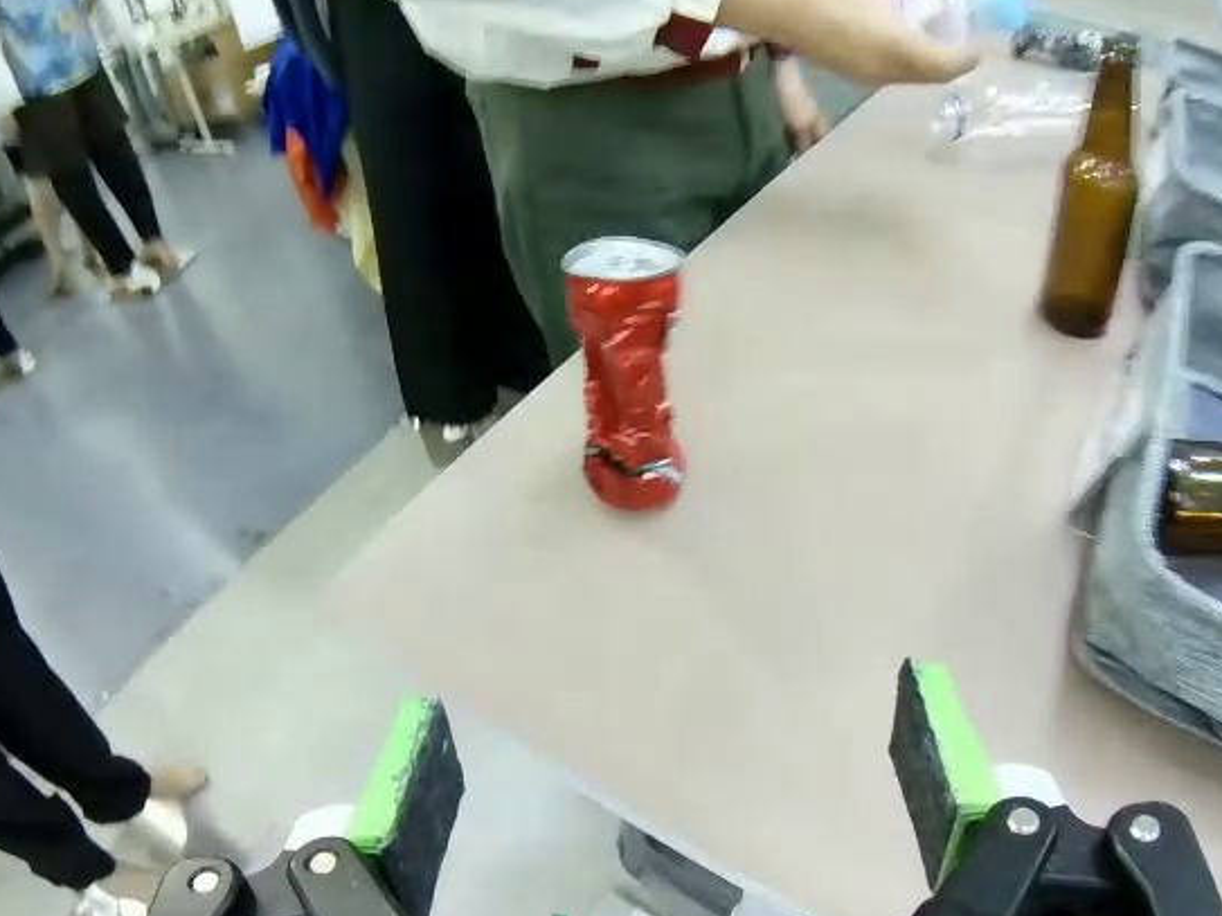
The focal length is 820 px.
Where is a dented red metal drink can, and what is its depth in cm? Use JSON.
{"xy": [624, 372], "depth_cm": 35.8}
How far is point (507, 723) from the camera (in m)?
0.34
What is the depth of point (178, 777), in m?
1.28
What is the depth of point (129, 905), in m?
1.10
